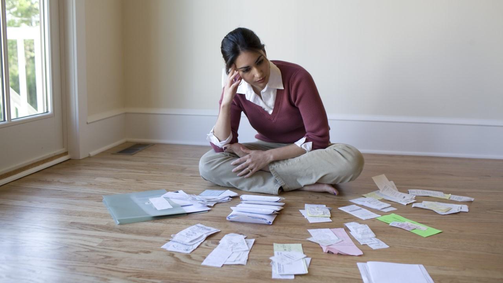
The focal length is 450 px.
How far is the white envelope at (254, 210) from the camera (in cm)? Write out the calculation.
Edges: (230, 208), (278, 213)
Physical span ≈ 22.2 cm
Apparent span = √((278 − 230)² + (213 − 208)²) = 48 px
Distance = focal length × physical span ÷ apparent span = 450 × 22.2 ÷ 48 = 208.1 cm
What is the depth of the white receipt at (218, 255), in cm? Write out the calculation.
Edges: (201, 264), (231, 248)
Physical span ≈ 12.4 cm
Apparent span = √((231 − 201)² + (264 − 248)²) = 34 px
Distance = focal length × physical span ÷ apparent span = 450 × 12.4 ÷ 34 = 164.1 cm
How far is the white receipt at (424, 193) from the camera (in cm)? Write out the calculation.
Edges: (408, 192), (444, 194)
Physical span ≈ 20.5 cm
Apparent span = √((444 − 408)² + (194 − 192)²) = 36 px
Distance = focal length × physical span ÷ apparent span = 450 × 20.5 ÷ 36 = 256.2 cm
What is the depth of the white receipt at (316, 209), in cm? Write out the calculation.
Edges: (304, 210), (330, 211)
Physical span ≈ 12.1 cm
Apparent span = √((330 − 304)² + (211 − 210)²) = 26 px
Distance = focal length × physical span ÷ apparent span = 450 × 12.1 ÷ 26 = 209.4 cm
